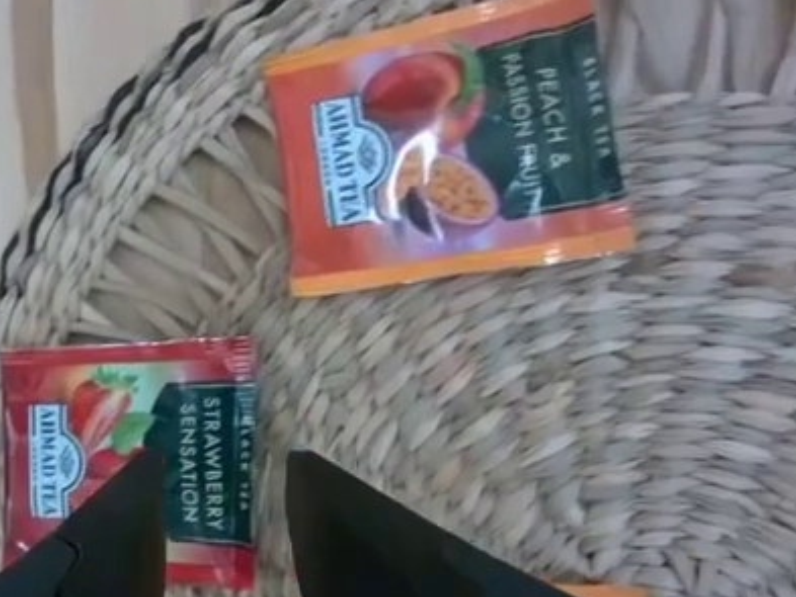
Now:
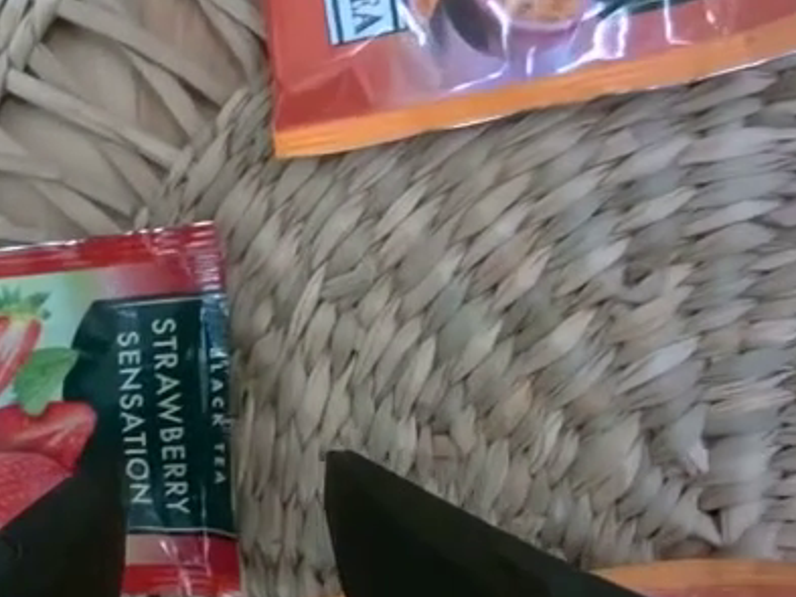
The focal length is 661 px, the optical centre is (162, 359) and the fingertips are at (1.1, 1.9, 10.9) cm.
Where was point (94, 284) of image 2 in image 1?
[167, 371]
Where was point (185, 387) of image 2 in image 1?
[224, 444]
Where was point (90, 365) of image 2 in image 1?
[162, 425]
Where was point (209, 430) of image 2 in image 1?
[238, 473]
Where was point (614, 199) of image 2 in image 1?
[520, 333]
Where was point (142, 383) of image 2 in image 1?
[196, 439]
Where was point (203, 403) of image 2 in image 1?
[235, 455]
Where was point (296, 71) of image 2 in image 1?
[305, 242]
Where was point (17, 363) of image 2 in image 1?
[114, 420]
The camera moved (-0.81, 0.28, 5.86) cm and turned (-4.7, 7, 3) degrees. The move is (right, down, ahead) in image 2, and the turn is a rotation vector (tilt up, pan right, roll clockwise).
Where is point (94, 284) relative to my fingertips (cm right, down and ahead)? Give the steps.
Match in image 1: (167, 371)
Lens distortion: small
With the camera's turn undone = (167, 371) rotated by (4.7, -7, -3) degrees = (85, 318)
Shift in y = 318 − 284 = 34 px
Pixels from centre = 318 − 359 = -41 px
Depth = (focal length × move down − pixels from centre × move ahead) ÷ shift = (661 × 0.28 − (-41) × 5.86) ÷ 34 = (185.08 − (-240.26)) ÷ 34 = 425.34 ÷ 34 = 12.5 cm
Right of the camera = (x − centre x) × depth ÷ focal length = (94 − 162) × 12.5 ÷ 661 = -1.3 cm
Down from the camera = (y − centre y) × depth ÷ focal length = (284 − 359) × 12.5 ÷ 661 = -1.4 cm
From the fingertips = (right, down, depth) − fingertips = (-1.3, -1.4, 12.5) − (1.1, 1.9, 10.9) = (-2.4, -3.3, 1.6) cm
Between the fingers? no
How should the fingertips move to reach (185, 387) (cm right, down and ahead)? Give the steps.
Match in image 1: (224, 444)
Lens distortion: small
With the camera's turn undone = (224, 444) rotated by (4.7, -7, -3) degrees = (146, 388)
Shift in x = 146 − 185 = -39 px
Pixels from centre = 146 − 162 = -16 px
Depth = (focal length × move right − pixels from centre × move ahead) ÷ shift = (661 × (-0.81) − (-16) × 5.86) ÷ (-39) = (-535.41 − (-93.76)) ÷ (-39) = -441.65 ÷ (-39) = 11.3 cm
Right of the camera = (x − centre x) × depth ÷ focal length = (185 − 162) × 11.3 ÷ 661 = 0.4 cm
Down from the camera = (y − centre y) × depth ÷ focal length = (387 − 359) × 11.3 ÷ 661 = 0.5 cm
From the fingertips = (right, down, depth) − fingertips = (0.4, 0.5, 11.3) − (1.1, 1.9, 10.9) = (-0.7, -1.4, 0.4) cm
Between the fingers? maybe
